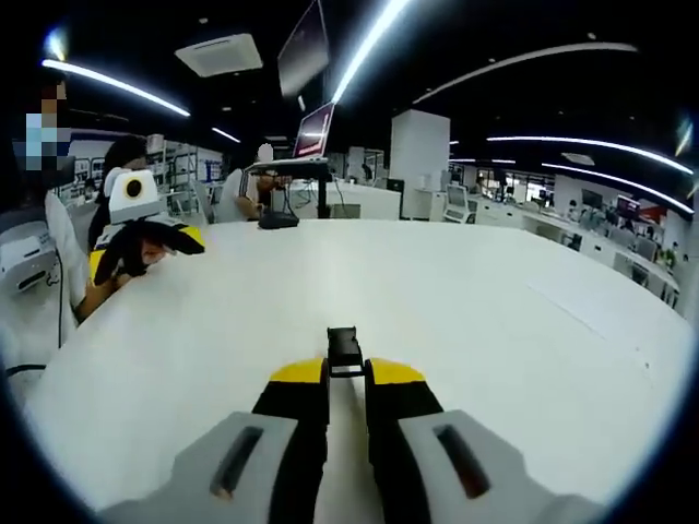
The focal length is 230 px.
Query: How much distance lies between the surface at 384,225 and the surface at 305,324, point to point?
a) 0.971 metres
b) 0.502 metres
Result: b) 0.502 metres
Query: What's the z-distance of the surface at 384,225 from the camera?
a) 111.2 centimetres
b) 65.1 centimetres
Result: b) 65.1 centimetres
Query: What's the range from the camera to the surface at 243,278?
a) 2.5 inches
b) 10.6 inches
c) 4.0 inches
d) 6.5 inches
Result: b) 10.6 inches
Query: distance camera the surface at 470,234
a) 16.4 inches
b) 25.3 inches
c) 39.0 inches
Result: b) 25.3 inches
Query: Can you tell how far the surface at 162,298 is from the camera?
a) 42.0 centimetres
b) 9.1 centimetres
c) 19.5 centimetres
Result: c) 19.5 centimetres
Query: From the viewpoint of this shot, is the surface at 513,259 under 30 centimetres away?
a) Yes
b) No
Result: b) No
